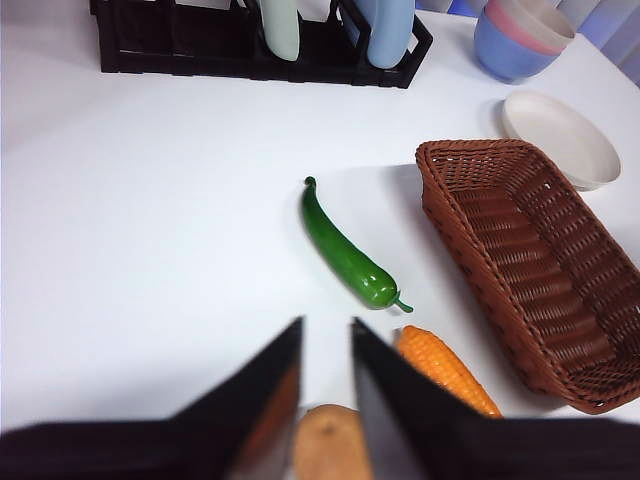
[request] The green cucumber near 345,251 and the black dish rack near 251,45: distance?
[reply] About 0.294 meters
[request] Estimate how far from the lens the green cucumber near 345,251 is.
[reply] About 0.406 meters
[request] What depth does the camera see the black dish rack near 251,45 at?
[reply] About 0.538 meters
[request] Which of pixel 229,457 and pixel 320,293 is at the greater distance from the camera?
[reply] Pixel 320,293
[request] Could you check if pixel 223,58 is closer to the camera than 0.25 meters?
[reply] No
